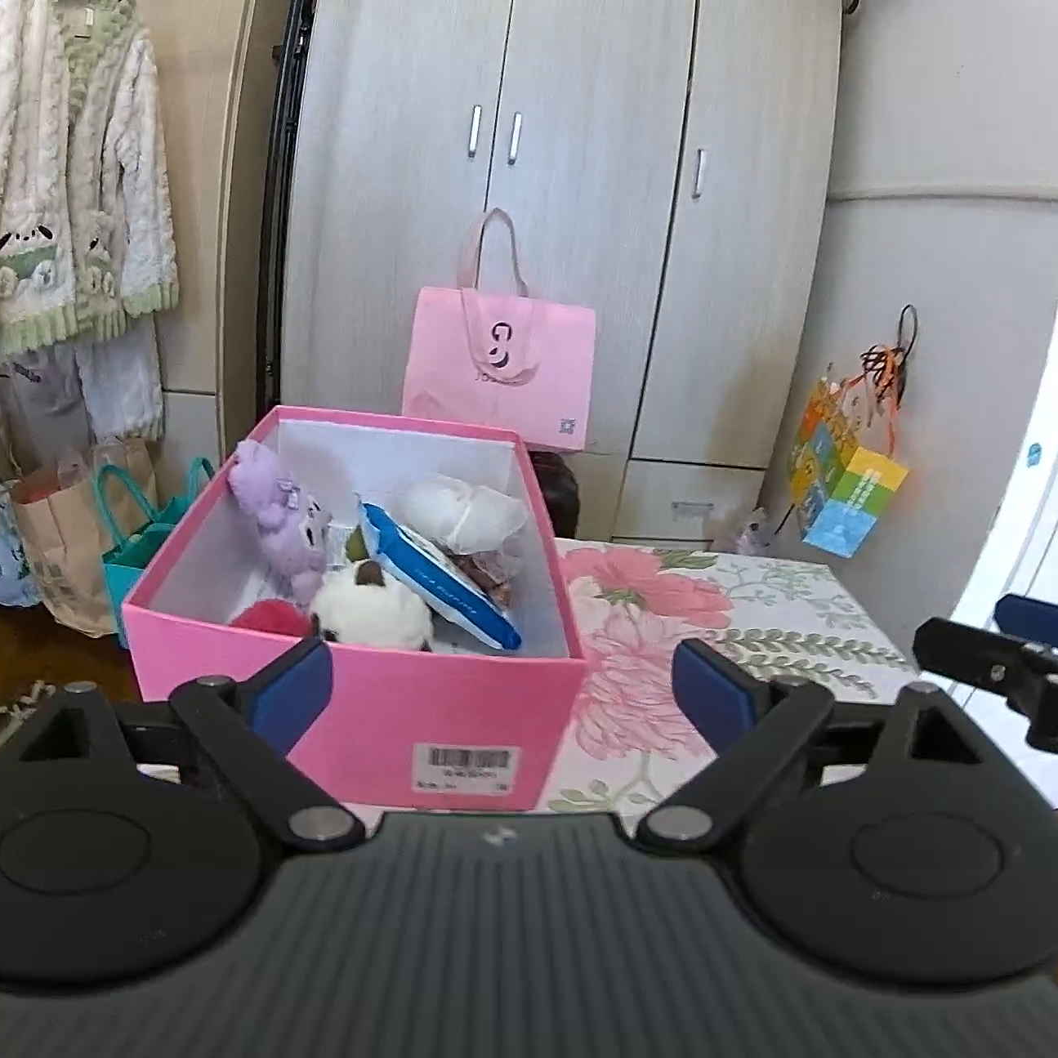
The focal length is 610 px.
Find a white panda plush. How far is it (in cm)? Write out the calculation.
Pixel: (359, 606)
Endpoints: (312, 600), (428, 607)
Size in pixels = sqrt((428 - 312)^2 + (607 - 600)^2) = 116 px
Physical size ≈ 6.9 cm
Distance from the camera = focal length * physical size / size in pixels = 610 * 6.9 / 116 = 36.3 cm
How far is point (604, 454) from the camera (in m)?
1.23
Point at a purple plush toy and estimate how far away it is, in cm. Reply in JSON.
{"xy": [292, 521], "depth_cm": 38.8}
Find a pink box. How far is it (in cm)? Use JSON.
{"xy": [396, 702], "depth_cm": 24.4}
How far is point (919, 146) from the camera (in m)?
0.74
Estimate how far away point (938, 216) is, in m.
0.73
